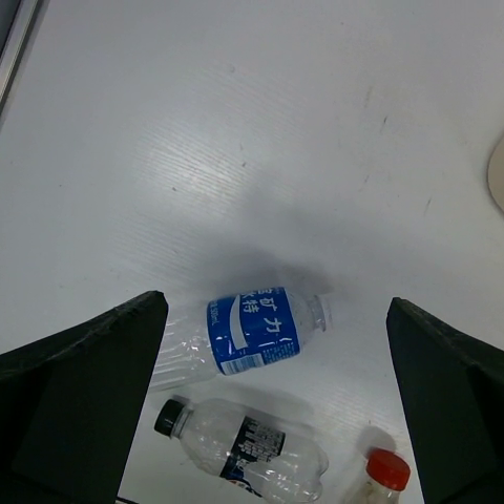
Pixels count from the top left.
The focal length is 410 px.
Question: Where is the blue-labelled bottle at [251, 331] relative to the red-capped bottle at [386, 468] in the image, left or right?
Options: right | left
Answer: left

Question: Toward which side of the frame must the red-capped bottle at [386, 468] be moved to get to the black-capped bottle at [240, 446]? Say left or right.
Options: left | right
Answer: left

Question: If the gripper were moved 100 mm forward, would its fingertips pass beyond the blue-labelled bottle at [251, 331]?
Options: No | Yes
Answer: Yes

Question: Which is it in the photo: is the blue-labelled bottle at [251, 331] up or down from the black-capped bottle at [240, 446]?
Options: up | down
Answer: up

